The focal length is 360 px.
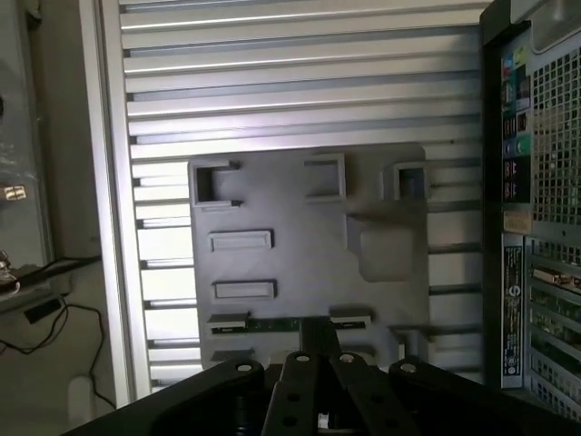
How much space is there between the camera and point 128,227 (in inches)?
13.52

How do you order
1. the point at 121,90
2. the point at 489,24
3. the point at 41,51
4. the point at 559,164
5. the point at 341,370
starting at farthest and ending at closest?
the point at 41,51
the point at 121,90
the point at 489,24
the point at 559,164
the point at 341,370

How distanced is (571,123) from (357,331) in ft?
0.711

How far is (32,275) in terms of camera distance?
0.452 m

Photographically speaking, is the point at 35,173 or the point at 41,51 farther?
the point at 41,51

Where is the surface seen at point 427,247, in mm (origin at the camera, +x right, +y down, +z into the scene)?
(128, 24, 331)

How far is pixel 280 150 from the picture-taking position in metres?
0.328

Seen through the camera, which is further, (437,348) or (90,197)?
(90,197)

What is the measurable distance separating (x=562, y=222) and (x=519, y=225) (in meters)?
0.048

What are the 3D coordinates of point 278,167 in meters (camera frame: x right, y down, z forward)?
(-0.011, -0.050, 0.328)

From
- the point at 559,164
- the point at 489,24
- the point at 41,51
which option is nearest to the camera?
the point at 559,164

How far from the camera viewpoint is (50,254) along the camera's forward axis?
3.583 ft

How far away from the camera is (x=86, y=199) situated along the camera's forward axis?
1.147m

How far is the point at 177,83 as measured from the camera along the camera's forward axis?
334 mm

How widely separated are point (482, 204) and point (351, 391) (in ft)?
0.940

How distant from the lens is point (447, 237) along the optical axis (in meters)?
0.333

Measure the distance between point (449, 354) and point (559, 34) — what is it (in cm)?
27.4

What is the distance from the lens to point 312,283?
332 mm

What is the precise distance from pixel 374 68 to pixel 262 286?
22.3cm

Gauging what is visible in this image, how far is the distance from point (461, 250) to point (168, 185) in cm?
28.4

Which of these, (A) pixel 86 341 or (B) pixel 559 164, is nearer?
(B) pixel 559 164

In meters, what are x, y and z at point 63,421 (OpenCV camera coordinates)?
(-0.797, 0.699, 1.241)

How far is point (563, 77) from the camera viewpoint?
23.3 centimetres
